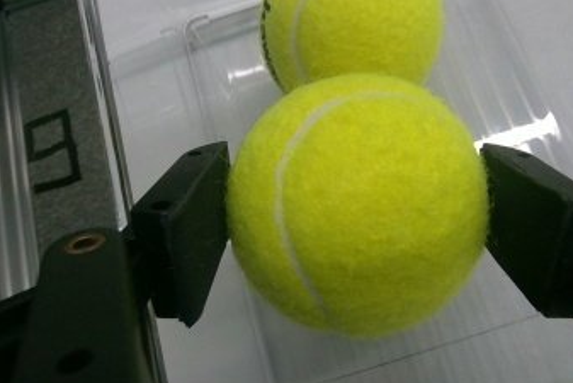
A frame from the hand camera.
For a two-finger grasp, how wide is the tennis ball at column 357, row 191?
6.5 centimetres

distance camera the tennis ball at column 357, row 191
8.0 centimetres

